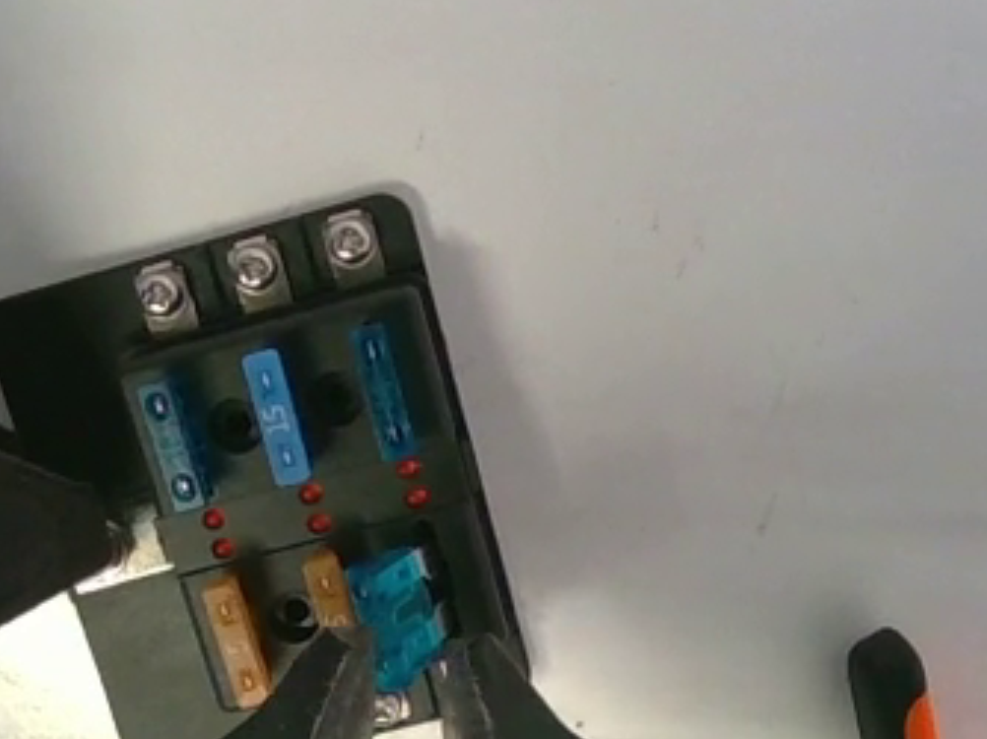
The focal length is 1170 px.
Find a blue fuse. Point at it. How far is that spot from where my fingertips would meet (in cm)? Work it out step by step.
Where the fingertips would meet: pixel (383, 656), depth ≈ 14.9 cm
Blue fuse: pixel (264, 373), depth ≈ 16.7 cm
Ahead = object depth - fingertip depth = 16.7 - 14.9 = 1.8 cm
Right of the fingertips ≈ -1.8 cm
Down from the fingertips ≈ -3.8 cm
Distance = √(ahead² + right² + down²) = √(1.8² + (-1.8)² + (-3.8)²) = 4.6 cm
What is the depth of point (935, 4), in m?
0.176
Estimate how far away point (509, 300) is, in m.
0.186
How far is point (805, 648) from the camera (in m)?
0.199
